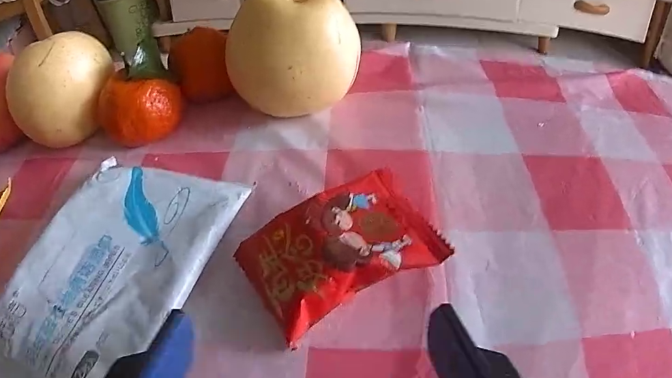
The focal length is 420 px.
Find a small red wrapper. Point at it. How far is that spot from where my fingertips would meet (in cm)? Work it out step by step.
Where the fingertips would meet: at (312, 321), depth ≈ 12.9 cm
Small red wrapper: at (355, 233), depth ≈ 15.9 cm
Ahead = object depth − fingertip depth = 15.9 − 12.9 = 3.0 cm
Right of the fingertips ≈ 1.7 cm
Down from the fingertips ≈ -2.6 cm
Total distance = √(ahead² + right² + down²) = √(3.0² + 1.7² + (-2.6)²) = 4.3 cm
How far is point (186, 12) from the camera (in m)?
1.228
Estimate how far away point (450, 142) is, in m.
0.228
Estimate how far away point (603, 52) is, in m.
1.142
